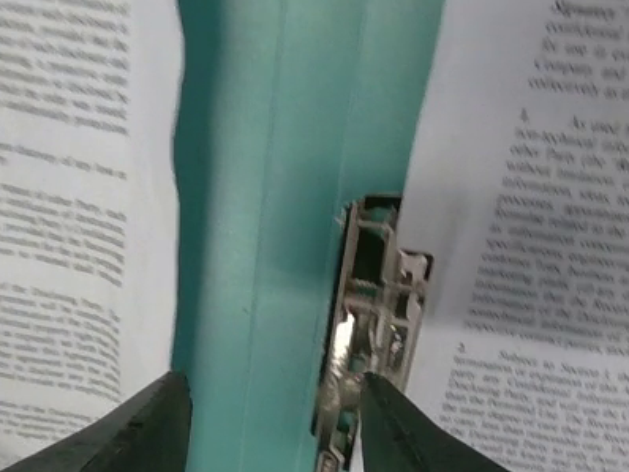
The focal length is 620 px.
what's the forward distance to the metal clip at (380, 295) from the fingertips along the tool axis 3.8 cm
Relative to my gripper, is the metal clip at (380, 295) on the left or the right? Right
